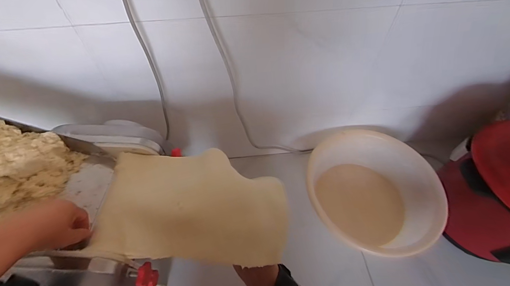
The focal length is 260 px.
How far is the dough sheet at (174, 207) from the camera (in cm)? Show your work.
Edges: (101, 207), (288, 221)
Actual size ≈ 28.8 cm
Size in the image = √((288 - 101)² + (221 - 207)²) = 188 px
Depth = focal length · actual size / size in the image = 260 · 28.8 / 188 = 39.8 cm
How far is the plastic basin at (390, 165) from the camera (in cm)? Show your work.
Edges: (308, 193), (445, 193)
Actual size ≈ 38.3 cm
Size in the image = 445 - 308 = 137 px
Depth = focal length · actual size / size in the image = 260 · 38.3 / 137 = 72.7 cm
